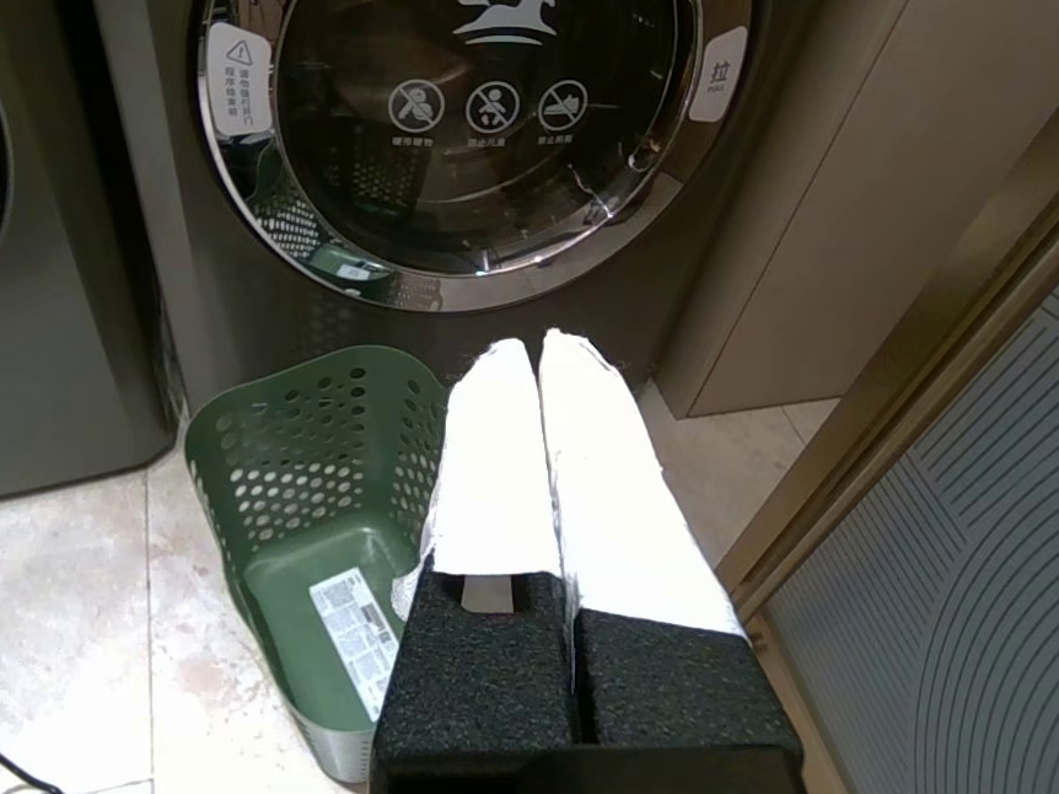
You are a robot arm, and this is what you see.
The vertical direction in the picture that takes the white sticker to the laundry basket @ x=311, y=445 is down.
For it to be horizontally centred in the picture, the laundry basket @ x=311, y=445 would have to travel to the right.
